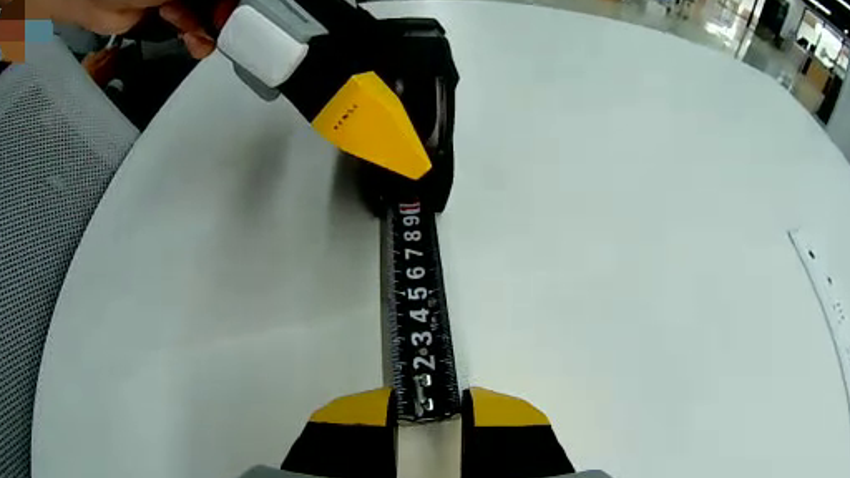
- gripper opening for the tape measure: 2.3 centimetres
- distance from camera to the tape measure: 13.7 centimetres
